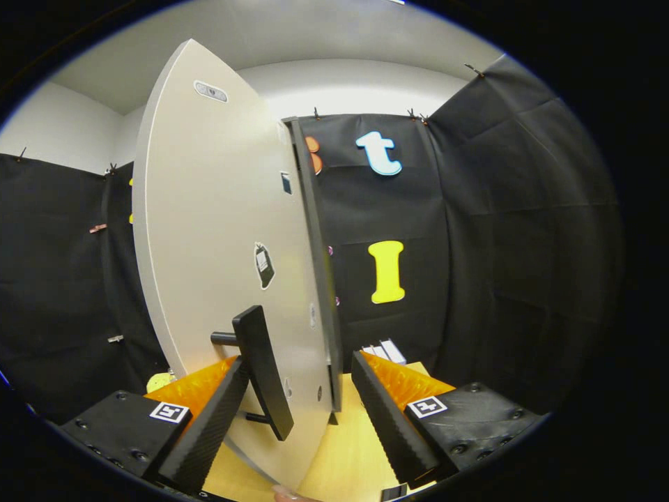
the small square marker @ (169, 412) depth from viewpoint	2 in
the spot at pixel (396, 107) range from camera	38 in
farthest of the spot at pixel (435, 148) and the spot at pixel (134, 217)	the spot at pixel (435, 148)
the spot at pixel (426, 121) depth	38 in
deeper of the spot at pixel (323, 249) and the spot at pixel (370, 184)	the spot at pixel (370, 184)
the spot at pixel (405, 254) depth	38 in
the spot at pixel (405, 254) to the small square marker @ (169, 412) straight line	39 in
